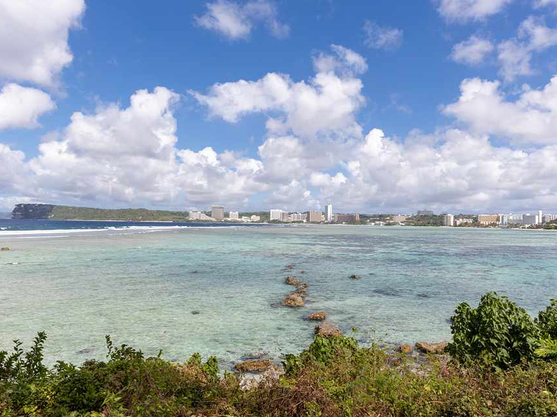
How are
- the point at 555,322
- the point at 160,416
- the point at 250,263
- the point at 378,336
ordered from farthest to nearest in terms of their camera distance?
the point at 250,263
the point at 378,336
the point at 555,322
the point at 160,416

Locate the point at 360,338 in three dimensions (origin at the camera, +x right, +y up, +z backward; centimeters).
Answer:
(305, -485, -1076)

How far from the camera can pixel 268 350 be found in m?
10.00

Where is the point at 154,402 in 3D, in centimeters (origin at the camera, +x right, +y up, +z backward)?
(-172, -271, -409)

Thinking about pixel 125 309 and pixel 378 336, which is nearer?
pixel 378 336

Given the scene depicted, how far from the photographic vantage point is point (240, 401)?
4699 millimetres

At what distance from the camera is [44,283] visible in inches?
791

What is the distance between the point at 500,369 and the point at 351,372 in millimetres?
2670

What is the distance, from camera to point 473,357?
5876mm

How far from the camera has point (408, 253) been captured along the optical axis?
42.5 m

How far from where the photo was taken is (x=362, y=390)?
457 centimetres

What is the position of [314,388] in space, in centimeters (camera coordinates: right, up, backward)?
(57, -286, -460)

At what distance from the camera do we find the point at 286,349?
32.9 ft

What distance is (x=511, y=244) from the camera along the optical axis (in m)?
64.2

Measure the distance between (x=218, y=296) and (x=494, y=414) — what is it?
49.8ft

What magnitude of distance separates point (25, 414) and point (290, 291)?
1513cm

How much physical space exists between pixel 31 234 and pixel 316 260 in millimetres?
74131

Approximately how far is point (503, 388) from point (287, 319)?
951 centimetres

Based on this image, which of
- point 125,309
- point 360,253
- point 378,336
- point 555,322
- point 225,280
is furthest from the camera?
point 360,253

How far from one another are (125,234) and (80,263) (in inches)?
2112

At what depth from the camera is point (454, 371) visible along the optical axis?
5.23 meters

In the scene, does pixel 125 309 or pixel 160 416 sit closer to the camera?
pixel 160 416

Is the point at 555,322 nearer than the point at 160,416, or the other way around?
the point at 160,416
